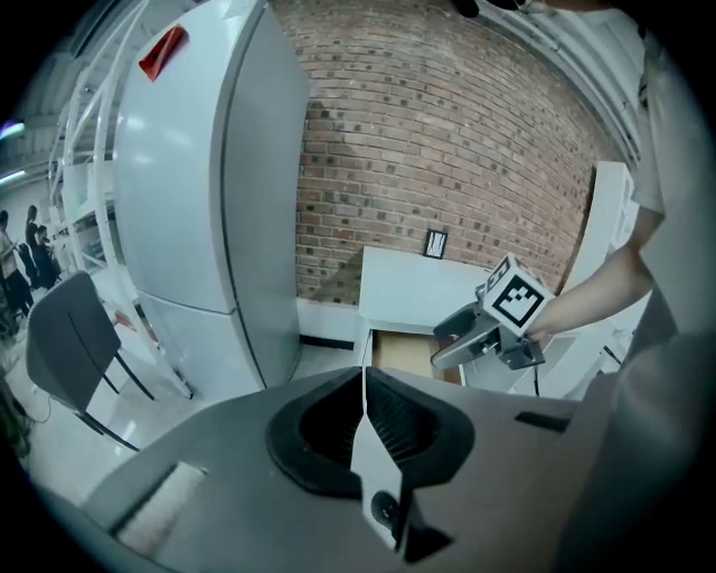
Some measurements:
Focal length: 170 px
Give me the direct distance from the surface at 443,169 to the surface at 416,391. (in centimeters) A rough figure will do. Just the number.
99
Compared with the surface at 242,391, is the surface at 498,318 closer to the camera? (yes/no)
Yes.
Work out which of the surface at 443,169 and the surface at 214,246 is closer to the camera.
surface at 214,246
Depth comparison between the surface at 384,205 and the surface at 213,346: which is farther?
surface at 384,205
Could you estimate how far the surface at 416,391 is from the camera (centimeters)? A rough figure will do. Just the number.
7
How much is the distance from the surface at 214,246 to the surface at 384,205 (centimeters)? A rough figure will do. Just the number.
75
how far the surface at 498,318 from the surface at 242,391
(in centimeters) A rough figure will do. Just the number.
86
